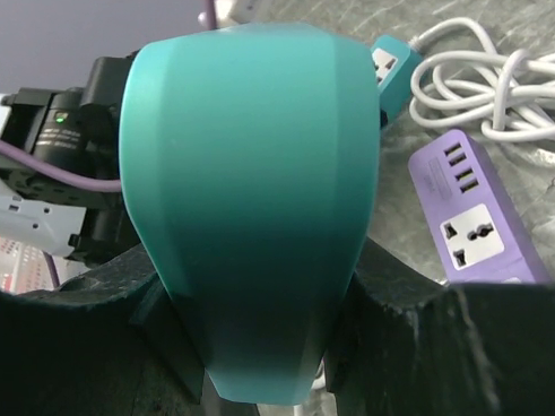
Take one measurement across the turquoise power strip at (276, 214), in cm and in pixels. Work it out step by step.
Real span ~ 3.8 cm
Edges: (130, 214), (371, 214)
Span in the image = 371 - 130 = 241 px
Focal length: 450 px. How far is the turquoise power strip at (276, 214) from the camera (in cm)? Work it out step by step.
Depth = focal length * real span / span in the image = 450 * 3.8 / 241 = 7.1 cm
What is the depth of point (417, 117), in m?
0.36
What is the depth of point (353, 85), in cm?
6.9
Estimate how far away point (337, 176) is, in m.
0.07
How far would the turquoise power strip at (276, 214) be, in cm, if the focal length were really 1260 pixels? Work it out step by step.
Depth = focal length * real span / span in the image = 1260 * 3.8 / 241 = 19.9 cm
